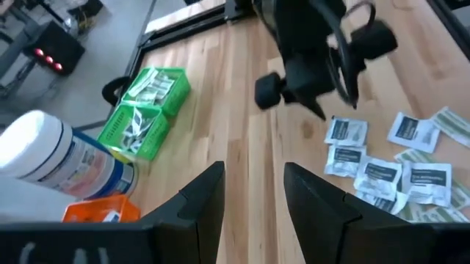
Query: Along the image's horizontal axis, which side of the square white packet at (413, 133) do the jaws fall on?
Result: Left.
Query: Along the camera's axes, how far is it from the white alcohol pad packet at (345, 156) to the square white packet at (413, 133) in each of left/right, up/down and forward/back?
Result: Right by 3.5 inches, then up by 1.4 inches, then back by 0.9 inches.
